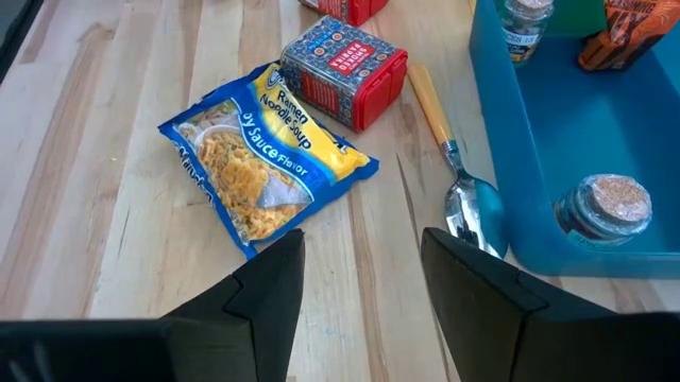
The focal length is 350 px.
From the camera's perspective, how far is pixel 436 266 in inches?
3.73

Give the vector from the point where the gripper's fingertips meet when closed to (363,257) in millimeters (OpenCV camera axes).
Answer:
(7, 28, 129)

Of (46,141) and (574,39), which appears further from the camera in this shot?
(574,39)

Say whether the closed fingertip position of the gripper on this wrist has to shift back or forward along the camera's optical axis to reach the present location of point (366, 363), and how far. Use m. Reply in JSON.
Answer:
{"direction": "forward", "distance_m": 0.097}

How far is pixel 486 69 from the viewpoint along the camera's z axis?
0.28 meters

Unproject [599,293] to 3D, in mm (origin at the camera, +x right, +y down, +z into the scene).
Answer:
(167, 67, 220)

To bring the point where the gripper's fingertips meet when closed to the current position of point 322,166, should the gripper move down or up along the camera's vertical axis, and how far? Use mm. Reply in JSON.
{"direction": "up", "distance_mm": 34}

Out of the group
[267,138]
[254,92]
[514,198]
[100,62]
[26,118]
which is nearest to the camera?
[514,198]

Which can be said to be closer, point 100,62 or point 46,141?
point 46,141

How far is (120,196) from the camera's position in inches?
10.53

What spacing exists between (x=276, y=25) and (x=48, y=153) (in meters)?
0.24

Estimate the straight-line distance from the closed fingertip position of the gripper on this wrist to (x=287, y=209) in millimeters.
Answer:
126

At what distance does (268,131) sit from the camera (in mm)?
250

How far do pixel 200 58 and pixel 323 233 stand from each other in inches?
8.84

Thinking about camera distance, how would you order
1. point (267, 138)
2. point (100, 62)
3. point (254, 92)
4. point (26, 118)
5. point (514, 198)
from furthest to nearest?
point (100, 62)
point (26, 118)
point (254, 92)
point (267, 138)
point (514, 198)

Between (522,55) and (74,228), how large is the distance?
38.9 centimetres

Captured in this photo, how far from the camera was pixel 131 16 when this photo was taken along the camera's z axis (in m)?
0.38

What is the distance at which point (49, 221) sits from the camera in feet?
0.85

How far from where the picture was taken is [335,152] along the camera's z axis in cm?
23.8

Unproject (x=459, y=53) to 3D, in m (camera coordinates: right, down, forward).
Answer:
(0.115, -0.130, 0.330)

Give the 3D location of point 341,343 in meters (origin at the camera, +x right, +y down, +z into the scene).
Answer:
(0.002, 0.094, 0.212)

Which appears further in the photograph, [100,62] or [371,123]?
[100,62]

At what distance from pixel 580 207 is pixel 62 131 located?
399 millimetres

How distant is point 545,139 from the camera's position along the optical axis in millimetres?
278

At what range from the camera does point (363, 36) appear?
0.928 feet

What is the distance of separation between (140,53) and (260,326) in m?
0.38

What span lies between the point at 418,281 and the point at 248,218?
0.12m
